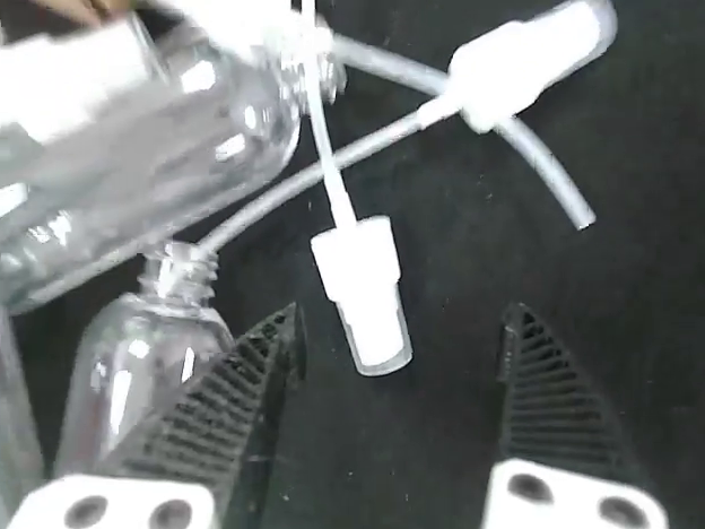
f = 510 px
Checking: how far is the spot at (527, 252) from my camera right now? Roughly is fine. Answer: Approx. 6in
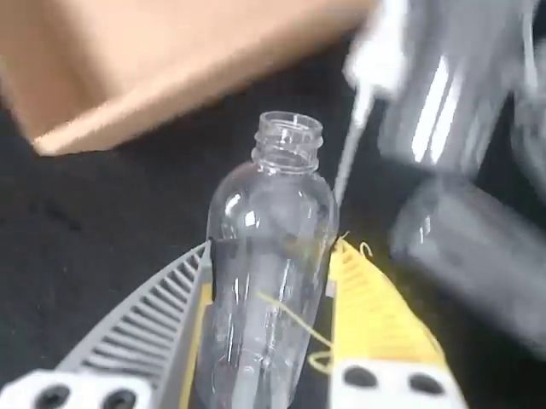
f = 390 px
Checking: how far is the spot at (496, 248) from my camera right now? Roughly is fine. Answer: Approx. 7in
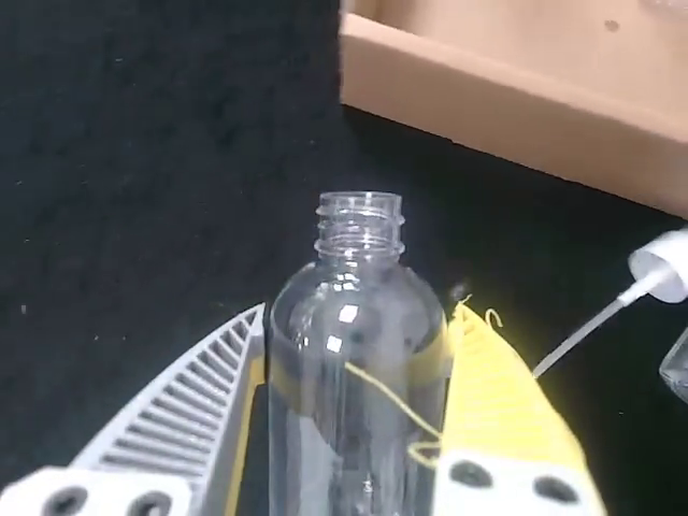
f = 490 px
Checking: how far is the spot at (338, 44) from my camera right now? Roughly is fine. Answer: Approx. 9in
